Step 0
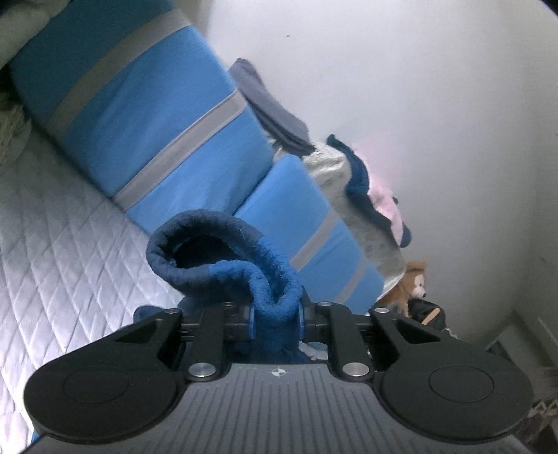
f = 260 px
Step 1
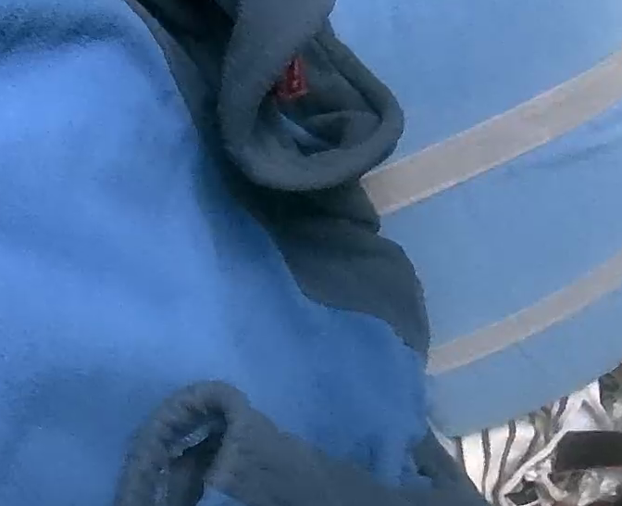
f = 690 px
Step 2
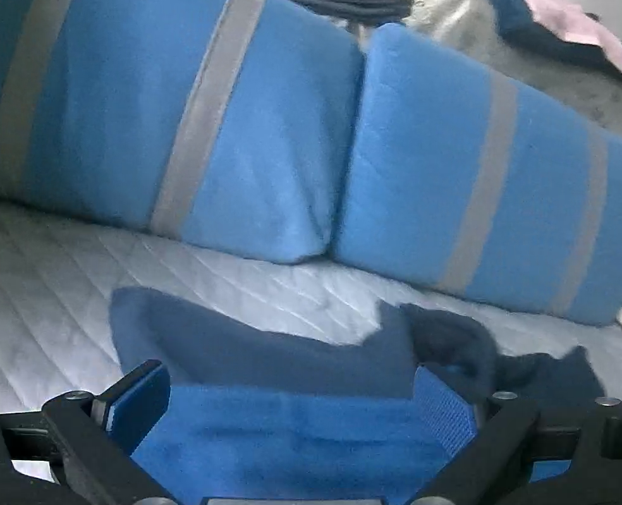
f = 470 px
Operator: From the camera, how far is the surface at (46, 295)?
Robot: about 0.381m
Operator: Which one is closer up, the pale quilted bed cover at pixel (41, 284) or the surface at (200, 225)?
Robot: the pale quilted bed cover at pixel (41, 284)
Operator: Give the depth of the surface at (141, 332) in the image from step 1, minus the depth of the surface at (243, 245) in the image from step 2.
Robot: -0.315m
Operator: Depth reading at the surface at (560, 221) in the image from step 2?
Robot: about 0.609m
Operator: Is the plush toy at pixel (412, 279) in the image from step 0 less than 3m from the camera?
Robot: yes
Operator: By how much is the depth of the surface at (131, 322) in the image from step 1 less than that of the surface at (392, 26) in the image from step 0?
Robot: 0.420m
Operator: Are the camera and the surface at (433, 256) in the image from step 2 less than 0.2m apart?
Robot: no
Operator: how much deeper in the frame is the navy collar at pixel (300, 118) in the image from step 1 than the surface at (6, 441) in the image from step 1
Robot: about 0.280m
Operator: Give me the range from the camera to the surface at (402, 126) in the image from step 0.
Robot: about 0.841m
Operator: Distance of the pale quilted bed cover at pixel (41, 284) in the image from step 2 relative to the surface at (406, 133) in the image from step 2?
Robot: about 0.439m
